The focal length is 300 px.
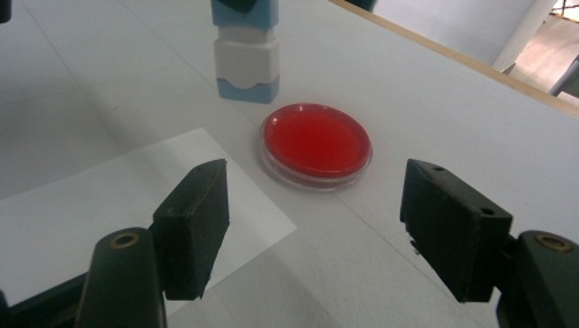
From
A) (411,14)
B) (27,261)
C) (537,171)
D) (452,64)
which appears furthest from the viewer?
(411,14)

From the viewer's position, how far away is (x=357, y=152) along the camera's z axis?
0.663 feet

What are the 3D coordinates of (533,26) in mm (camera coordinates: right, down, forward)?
(1278, -716, 1544)

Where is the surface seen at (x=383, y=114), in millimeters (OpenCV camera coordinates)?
(84, -44, 266)

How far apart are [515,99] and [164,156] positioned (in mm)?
359

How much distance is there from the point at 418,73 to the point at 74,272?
353 millimetres

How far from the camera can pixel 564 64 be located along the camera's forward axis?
216.5 centimetres

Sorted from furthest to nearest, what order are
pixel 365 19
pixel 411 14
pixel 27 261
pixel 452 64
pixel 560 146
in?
pixel 411 14 > pixel 365 19 > pixel 452 64 > pixel 560 146 > pixel 27 261

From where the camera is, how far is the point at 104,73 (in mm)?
250

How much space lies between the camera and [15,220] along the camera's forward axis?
0.15 metres

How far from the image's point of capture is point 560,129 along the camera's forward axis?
29.0 centimetres

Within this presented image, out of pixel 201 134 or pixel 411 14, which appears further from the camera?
pixel 411 14

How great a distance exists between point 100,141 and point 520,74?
2.44 meters

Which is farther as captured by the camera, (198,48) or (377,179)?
(198,48)

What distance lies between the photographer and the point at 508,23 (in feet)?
4.25

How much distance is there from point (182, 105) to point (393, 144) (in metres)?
0.17

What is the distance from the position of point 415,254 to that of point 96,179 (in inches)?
7.49

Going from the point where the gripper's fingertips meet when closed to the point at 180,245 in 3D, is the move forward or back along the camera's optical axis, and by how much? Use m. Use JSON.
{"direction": "back", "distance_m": 0.053}

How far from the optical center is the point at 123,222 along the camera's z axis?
15.7 cm

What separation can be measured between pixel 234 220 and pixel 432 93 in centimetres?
25.0

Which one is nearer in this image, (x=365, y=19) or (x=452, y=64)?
(x=452, y=64)

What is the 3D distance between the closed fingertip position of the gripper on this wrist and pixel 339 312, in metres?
0.07

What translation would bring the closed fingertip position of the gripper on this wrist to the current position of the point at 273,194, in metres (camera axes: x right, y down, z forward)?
(-0.018, 0.013, 0.072)

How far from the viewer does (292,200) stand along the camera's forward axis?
0.18m

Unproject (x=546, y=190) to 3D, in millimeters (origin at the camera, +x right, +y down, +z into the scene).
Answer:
(195, 20, 223)

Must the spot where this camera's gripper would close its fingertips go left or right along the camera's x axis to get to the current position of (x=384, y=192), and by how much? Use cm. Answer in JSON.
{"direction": "right", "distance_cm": 5.5}

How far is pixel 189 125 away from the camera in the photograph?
21.9 centimetres
